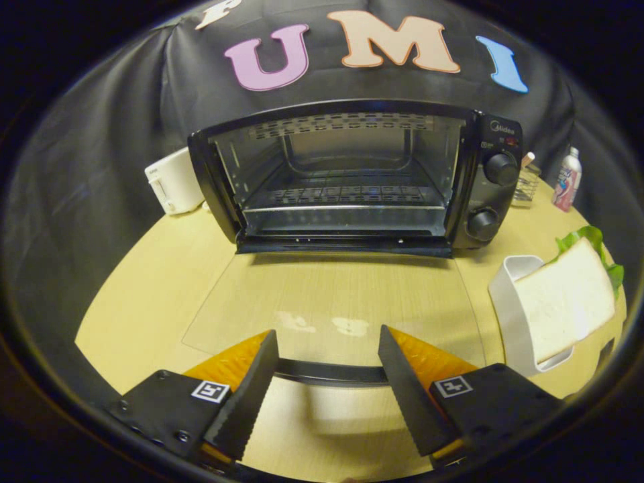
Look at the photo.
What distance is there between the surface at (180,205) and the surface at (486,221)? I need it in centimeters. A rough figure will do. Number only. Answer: 60
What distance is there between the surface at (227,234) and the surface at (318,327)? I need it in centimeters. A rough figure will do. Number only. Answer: 18
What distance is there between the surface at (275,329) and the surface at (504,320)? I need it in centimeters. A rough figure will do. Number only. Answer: 23
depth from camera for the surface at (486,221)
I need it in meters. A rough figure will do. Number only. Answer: 0.18
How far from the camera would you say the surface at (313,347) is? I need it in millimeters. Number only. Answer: 183
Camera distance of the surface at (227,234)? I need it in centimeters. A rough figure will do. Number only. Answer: 27
